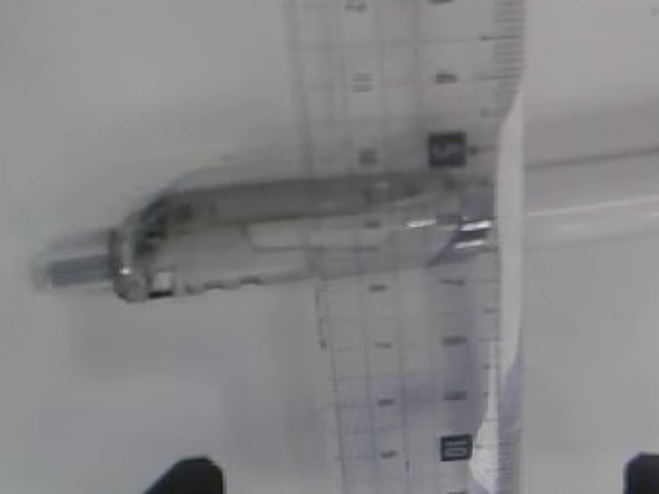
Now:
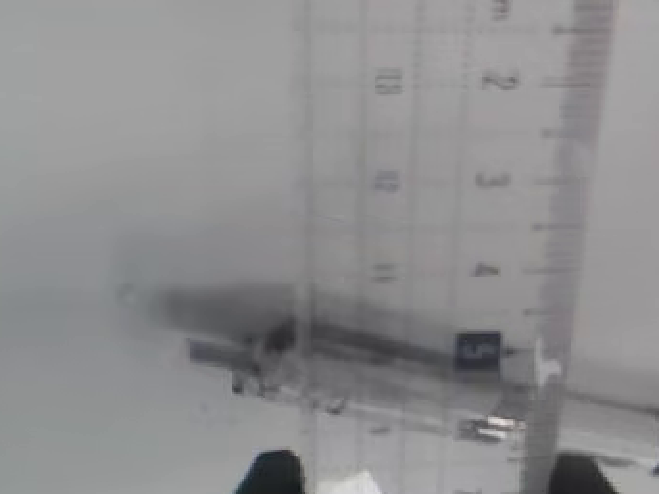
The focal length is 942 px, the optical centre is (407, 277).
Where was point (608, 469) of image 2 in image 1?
[654, 248]
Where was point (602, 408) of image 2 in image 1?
[602, 165]
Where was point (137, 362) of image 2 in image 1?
[2, 302]
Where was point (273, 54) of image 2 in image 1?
out of view
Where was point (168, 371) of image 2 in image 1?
[43, 302]
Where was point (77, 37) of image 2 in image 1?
out of view
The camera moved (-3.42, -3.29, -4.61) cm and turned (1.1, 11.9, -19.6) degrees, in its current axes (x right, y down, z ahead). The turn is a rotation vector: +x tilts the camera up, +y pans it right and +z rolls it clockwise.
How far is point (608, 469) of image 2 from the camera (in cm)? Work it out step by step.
Match in image 1: (654, 248)
Lens distortion: small
Without the rotation = (654, 248) rotated by (-1.1, -11.9, 19.6) degrees = (449, 316)
Shift in x = 449 - 608 = -159 px
Pixels from centre = 449 - 407 = 42 px
Depth = (focal length * move right - pixels from centre * move ahead) / shift = (942 * (-3.42) - 42 * (-4.61)) / (-159) = (-3221.64 - (-193.62)) / (-159) = -3028.02 / (-159) = 19.0 cm
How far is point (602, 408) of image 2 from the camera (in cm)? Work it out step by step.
Match in image 1: (602, 165)
Lens distortion: small
Without the rotation = (602, 165) rotated by (-1.1, -11.9, 19.6) degrees = (430, 223)
Shift in y = 223 - 408 = -185 px
Pixels from centre = 223 - 277 = -54 px
Depth = (focal length * move down - pixels from centre * move ahead) / shift = (942 * (-3.29) - (-54) * (-4.61)) / (-185) = (-3099.18 - 248.94) / (-185) = -3348.12 / (-185) = 18.1 cm
